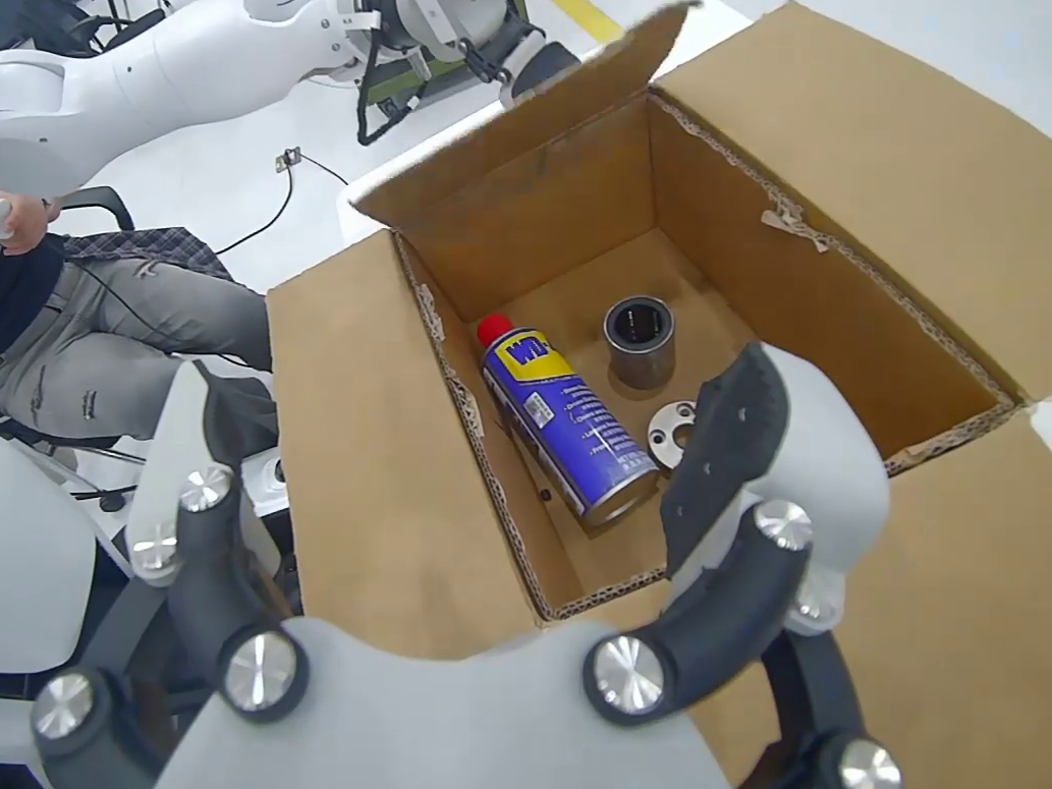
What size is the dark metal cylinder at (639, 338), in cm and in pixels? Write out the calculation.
Physical size: about 7.8 cm
Opposite edges: (639, 295), (639, 389)
Size in pixels = 389 - 295 = 94 px
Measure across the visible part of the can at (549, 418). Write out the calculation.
Physical size: about 6.3 cm
Opposite edges: (522, 438), (591, 390)
Size in pixels = sqrt((591 - 522)^2 + (438 - 390)^2) = 84 px
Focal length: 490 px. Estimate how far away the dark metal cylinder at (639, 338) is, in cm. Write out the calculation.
Depth = focal length * physical size / size in pixels = 490 * 7.8 / 94 = 40.7 cm
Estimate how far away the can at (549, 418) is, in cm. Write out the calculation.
Depth = focal length * physical size / size in pixels = 490 * 6.3 / 84 = 36.8 cm
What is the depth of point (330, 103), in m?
2.066
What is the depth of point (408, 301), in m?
0.348
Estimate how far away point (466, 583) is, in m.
0.241
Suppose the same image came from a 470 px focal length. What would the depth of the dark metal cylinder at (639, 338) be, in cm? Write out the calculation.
Depth = focal length * physical size / size in pixels = 470 * 7.8 / 94 = 39.0 cm
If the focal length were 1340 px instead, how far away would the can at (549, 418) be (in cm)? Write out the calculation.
Depth = focal length * physical size / size in pixels = 1340 * 6.3 / 84 = 100.5 cm
